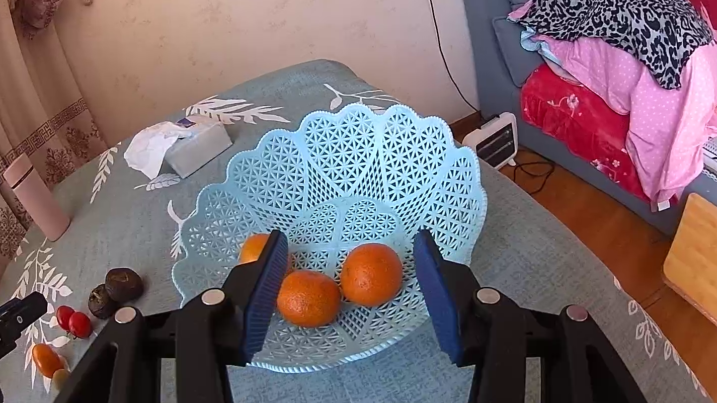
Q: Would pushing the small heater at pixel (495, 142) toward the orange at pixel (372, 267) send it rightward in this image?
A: No
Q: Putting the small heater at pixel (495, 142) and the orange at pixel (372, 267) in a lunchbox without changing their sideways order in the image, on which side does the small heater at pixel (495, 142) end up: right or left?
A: Right
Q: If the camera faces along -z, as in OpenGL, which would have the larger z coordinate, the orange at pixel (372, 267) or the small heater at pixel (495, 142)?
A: The orange
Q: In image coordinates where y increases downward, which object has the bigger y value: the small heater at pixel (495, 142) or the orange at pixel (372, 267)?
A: The orange
